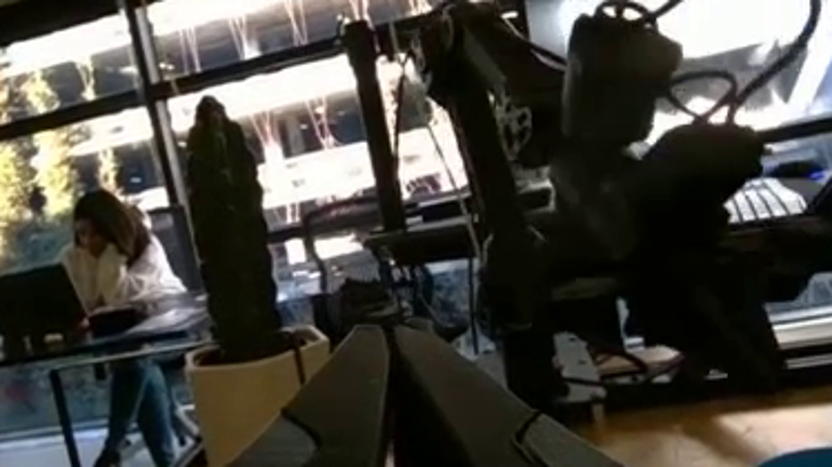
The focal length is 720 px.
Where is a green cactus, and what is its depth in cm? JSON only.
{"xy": [225, 192], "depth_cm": 63.0}
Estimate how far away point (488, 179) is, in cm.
69.9
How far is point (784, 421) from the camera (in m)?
0.608
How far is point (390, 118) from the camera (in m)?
1.436
